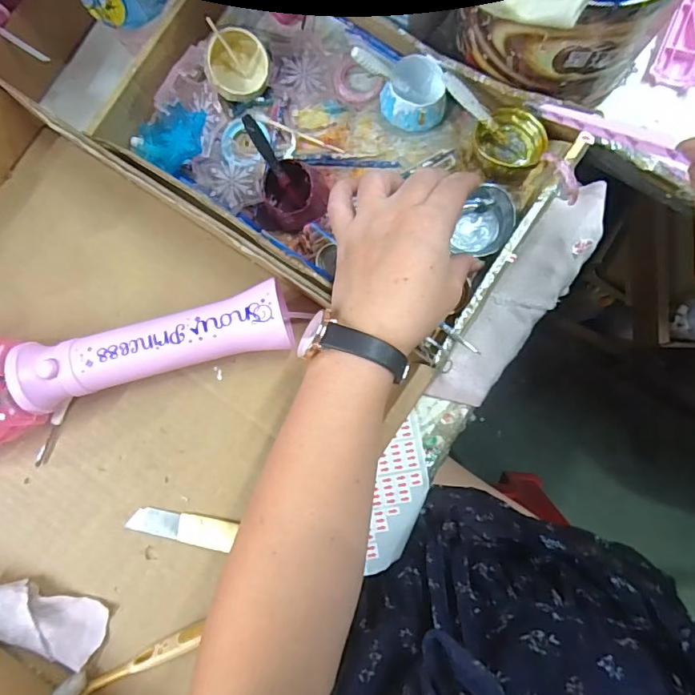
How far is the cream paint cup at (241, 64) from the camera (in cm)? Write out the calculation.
Endpoints: (238, 27), (239, 102)
Actual size ≈ 5.6 cm
Apparent size = sqrt((239 - 238)^2 + (102 - 27)^2) = 75 px
Focal length ≈ 500 px
Distance from the camera = focal length * actual size / apparent size = 500 * 5.6 / 75 = 37.3 cm
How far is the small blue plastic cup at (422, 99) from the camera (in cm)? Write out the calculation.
Endpoints: (413, 54), (413, 133)
Actual size ≈ 5.5 cm
Apparent size = 133 - 54 = 79 px
Distance from the camera = focal length * actual size / apparent size = 500 * 5.5 / 79 = 34.8 cm
